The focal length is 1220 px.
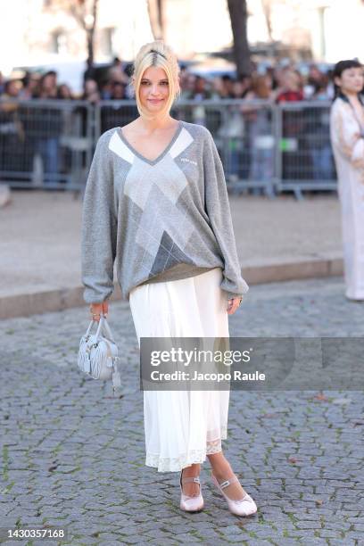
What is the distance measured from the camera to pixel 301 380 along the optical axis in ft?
23.6

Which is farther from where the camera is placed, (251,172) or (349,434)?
(251,172)

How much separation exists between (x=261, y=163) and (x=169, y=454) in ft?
40.1

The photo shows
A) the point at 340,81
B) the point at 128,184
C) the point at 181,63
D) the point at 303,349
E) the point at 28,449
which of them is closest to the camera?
the point at 128,184

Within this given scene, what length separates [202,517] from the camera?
4887 millimetres

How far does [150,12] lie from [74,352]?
92.2ft

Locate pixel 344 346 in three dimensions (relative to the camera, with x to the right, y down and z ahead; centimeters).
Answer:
(108, 49, 809)

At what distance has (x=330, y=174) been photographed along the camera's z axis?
55.2ft

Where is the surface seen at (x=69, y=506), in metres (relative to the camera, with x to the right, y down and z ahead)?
(-0.46, 0.96, 5.04)

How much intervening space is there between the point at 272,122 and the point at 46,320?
8178mm

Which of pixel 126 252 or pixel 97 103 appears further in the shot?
pixel 97 103

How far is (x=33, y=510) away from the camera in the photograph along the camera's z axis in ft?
16.3

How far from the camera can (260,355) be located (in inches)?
308

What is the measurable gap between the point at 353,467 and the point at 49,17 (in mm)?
50247

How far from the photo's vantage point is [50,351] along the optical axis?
26.2 feet

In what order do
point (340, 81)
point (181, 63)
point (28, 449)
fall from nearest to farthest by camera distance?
point (28, 449), point (340, 81), point (181, 63)

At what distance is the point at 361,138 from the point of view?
9.55 meters

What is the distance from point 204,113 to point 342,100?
7.23 metres

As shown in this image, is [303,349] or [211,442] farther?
[303,349]

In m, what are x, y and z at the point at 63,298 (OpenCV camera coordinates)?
(-0.92, 0.20, 9.48)

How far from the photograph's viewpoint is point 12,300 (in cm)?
910

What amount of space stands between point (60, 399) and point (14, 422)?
20.6 inches

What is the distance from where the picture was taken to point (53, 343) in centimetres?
820
